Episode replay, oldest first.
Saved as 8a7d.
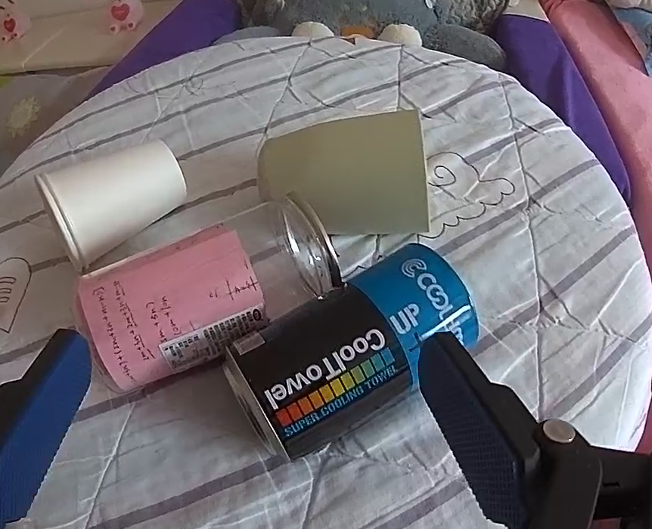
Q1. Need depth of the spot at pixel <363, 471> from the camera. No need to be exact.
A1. 8 inches

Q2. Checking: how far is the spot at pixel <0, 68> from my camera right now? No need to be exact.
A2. 43 inches

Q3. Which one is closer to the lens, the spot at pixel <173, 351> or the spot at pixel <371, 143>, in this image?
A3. the spot at pixel <173, 351>

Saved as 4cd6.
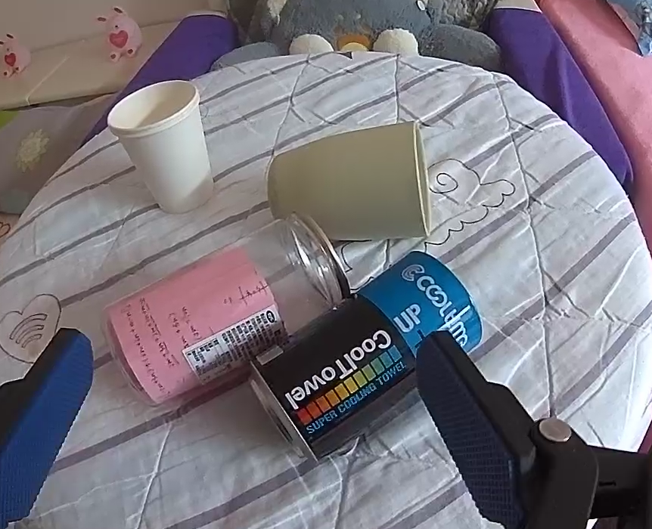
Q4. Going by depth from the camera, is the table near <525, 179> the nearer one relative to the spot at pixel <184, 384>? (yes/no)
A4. no

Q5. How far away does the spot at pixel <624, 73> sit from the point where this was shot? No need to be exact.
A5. 28 inches

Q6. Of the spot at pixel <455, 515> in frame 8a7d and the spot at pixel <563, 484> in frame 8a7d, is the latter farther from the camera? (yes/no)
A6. no

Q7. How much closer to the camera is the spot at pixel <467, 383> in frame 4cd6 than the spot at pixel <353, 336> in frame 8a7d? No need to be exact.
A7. 4 inches

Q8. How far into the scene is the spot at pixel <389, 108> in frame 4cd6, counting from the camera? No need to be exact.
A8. 17 inches

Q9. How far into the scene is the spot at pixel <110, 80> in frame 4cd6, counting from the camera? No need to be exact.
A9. 43 inches

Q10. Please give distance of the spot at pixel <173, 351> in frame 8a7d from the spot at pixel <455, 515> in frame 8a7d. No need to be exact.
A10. 6 inches

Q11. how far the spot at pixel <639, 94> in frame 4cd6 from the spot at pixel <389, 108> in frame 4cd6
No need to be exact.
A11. 22 inches

